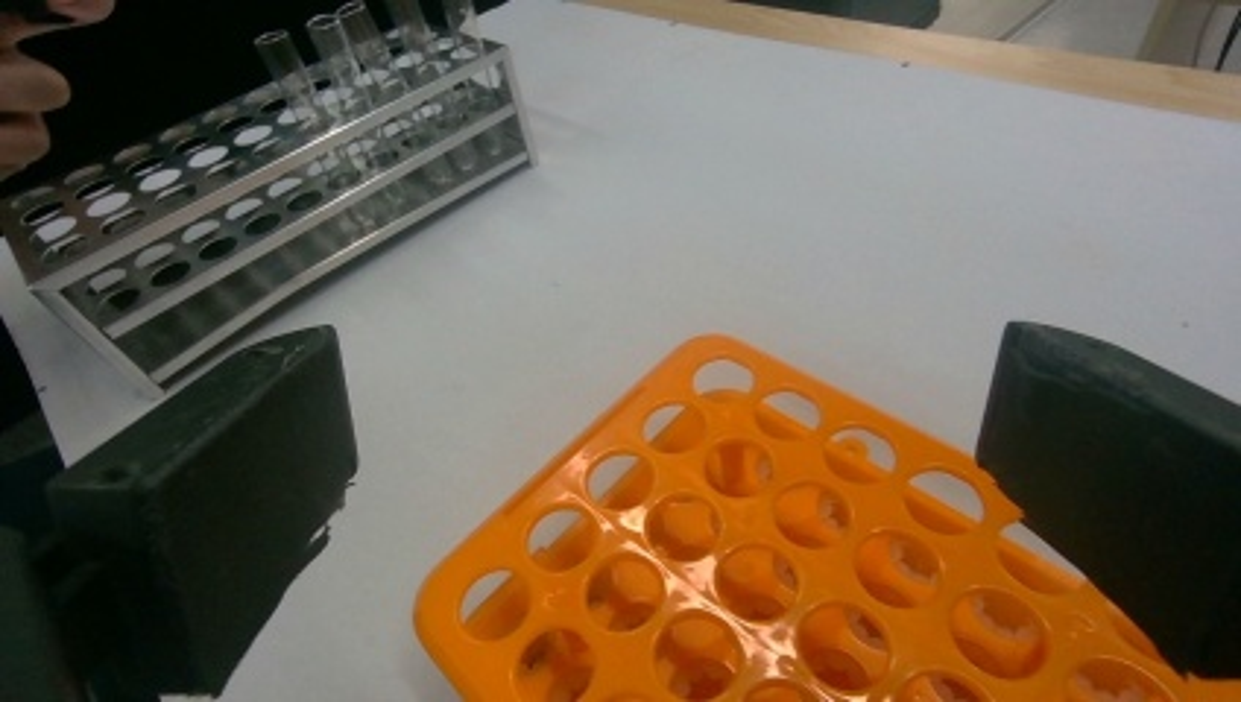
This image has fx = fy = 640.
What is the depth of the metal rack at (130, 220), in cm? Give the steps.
Physical span ≈ 24.0 cm
Edges: (54, 309), (519, 102)
Apparent span = √((519 − 54)² + (309 − 102)²) = 509 px
Distance = focal length × physical span ÷ apparent span = 640 × 24.0 ÷ 509 = 30.2 cm
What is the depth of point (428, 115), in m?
0.344
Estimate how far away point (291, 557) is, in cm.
7.2
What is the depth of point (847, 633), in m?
0.139
